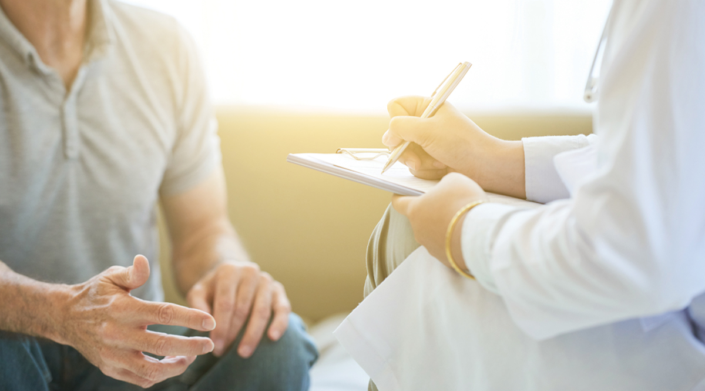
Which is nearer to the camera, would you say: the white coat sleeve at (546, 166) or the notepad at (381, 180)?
notepad
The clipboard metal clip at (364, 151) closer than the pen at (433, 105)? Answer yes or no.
No
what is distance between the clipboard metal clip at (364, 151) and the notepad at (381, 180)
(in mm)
181
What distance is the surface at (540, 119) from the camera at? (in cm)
96.0
